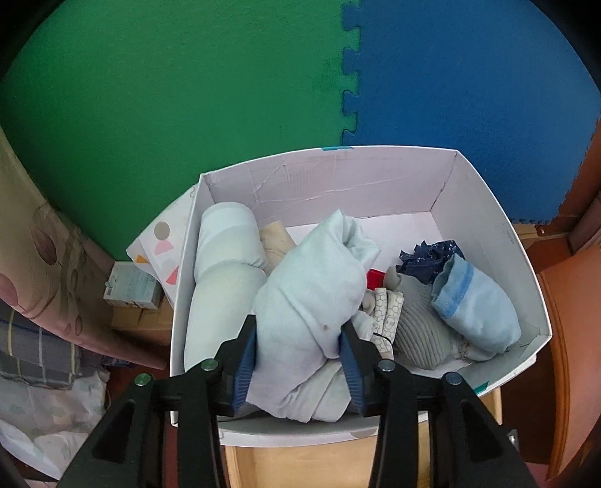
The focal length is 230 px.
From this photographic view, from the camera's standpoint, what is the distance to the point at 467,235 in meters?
0.201

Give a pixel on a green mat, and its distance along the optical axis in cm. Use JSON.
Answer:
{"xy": [169, 94], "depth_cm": 21.9}

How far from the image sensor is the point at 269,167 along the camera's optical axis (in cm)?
20.0

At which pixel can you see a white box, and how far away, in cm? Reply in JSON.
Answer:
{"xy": [488, 210], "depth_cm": 15.9}

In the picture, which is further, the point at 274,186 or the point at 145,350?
the point at 145,350

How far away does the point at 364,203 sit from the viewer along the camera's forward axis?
25.0cm

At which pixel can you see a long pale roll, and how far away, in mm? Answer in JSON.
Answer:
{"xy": [222, 270], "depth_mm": 134}

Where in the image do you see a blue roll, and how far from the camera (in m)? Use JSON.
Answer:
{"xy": [473, 307], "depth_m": 0.128}

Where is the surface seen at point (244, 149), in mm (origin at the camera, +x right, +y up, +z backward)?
(-82, 170, -324)

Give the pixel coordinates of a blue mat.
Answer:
(469, 82)

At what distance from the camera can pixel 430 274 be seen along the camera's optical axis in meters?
0.170

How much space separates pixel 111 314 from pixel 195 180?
422mm

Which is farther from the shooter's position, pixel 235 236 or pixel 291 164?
pixel 291 164

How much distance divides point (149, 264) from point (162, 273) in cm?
5.1

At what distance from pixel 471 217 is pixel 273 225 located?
0.670 ft

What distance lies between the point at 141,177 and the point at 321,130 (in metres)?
0.317

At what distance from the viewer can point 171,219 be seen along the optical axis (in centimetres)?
31.5

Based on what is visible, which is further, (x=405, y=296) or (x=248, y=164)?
(x=248, y=164)

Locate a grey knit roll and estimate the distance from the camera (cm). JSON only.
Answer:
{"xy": [417, 333], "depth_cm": 14.6}

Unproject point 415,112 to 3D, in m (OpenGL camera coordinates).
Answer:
(0.184, 0.228, -0.272)

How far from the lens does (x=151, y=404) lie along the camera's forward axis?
0.047 m

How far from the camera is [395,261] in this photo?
0.243m

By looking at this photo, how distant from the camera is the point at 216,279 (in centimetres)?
13.0
